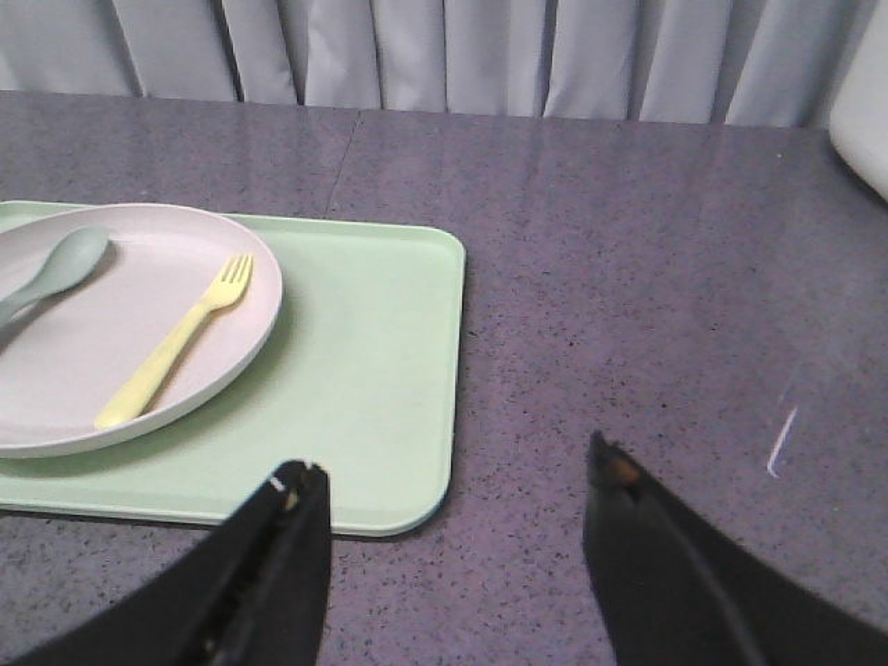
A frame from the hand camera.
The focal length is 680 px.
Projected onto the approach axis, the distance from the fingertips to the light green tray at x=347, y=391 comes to 0.261 metres.
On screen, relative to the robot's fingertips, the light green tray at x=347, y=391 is higher.
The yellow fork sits 0.320 metres from the gripper's fingertips.
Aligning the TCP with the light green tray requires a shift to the left.
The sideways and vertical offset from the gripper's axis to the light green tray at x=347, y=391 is 0.059 metres to the left and 0.111 metres down.
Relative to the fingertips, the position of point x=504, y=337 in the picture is higher.
